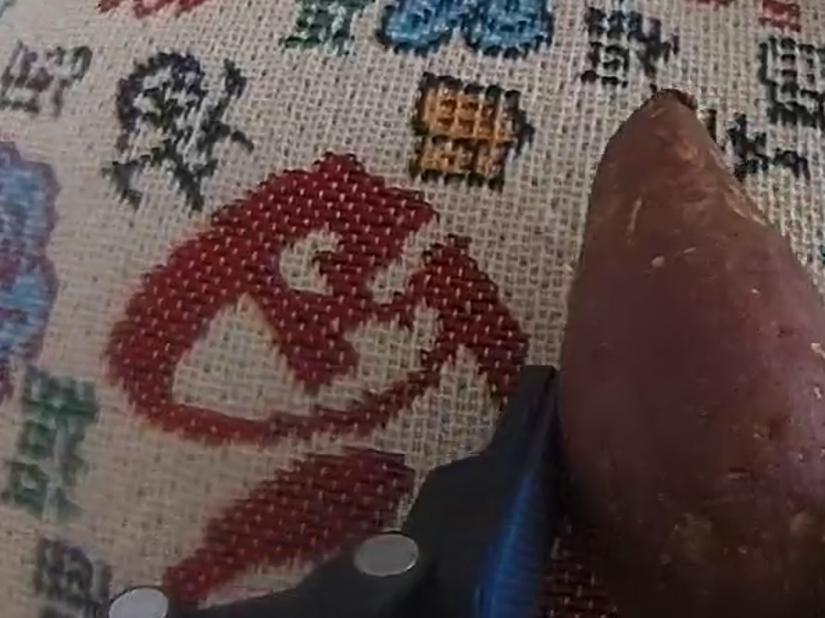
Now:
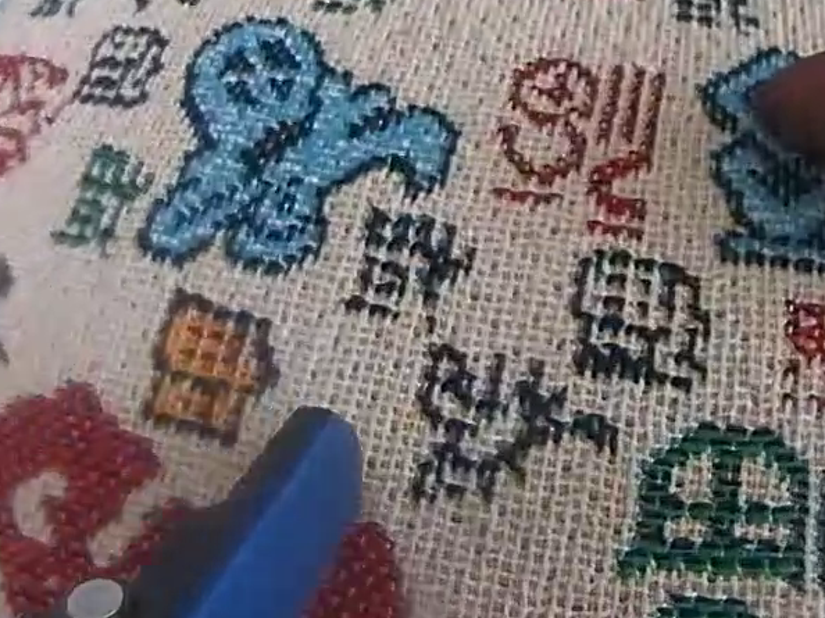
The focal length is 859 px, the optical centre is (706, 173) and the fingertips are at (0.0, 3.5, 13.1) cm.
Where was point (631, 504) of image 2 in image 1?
out of view
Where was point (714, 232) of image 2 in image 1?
out of view
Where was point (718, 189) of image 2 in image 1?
out of view
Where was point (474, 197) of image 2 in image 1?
[669, 0]
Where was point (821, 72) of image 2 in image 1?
out of view
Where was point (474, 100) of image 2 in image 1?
out of view
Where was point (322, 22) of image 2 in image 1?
out of view
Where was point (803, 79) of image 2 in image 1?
out of view
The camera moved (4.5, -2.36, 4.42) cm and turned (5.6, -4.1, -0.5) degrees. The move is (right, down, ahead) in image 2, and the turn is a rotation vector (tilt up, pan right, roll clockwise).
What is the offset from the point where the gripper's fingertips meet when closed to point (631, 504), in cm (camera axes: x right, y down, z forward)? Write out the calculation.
Match in image 1: out of view, so can't triangulate
Depth by eye ≈ 11.6 cm
Right of the camera ≈ -1.1 cm
Down from the camera ≈ 4.7 cm
Offset = (right, down, depth) - fingertips = (-1.1, 4.7, 11.6) - (0.0, 3.5, 13.1) = (-1.1, 1.2, -1.5) cm
Between the fingers? yes
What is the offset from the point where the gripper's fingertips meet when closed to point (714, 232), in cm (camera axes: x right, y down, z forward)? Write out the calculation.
Match in image 1: out of view, so can't triangulate
Depth by eye ≈ 14.4 cm
Right of the camera = (x - centre x) × depth / focal length = (714 - 706) × 14.4 / 859 = 0.1 cm
Down from the camera = (y - centre y) × depth / focal length = (232 - 173) × 14.4 / 859 = 1.0 cm
Offset = (right, down, depth) - fingertips = (0.1, 1.0, 14.4) - (0.0, 3.5, 13.1) = (0.1, -2.5, 1.3) cm
Between the fingers? no
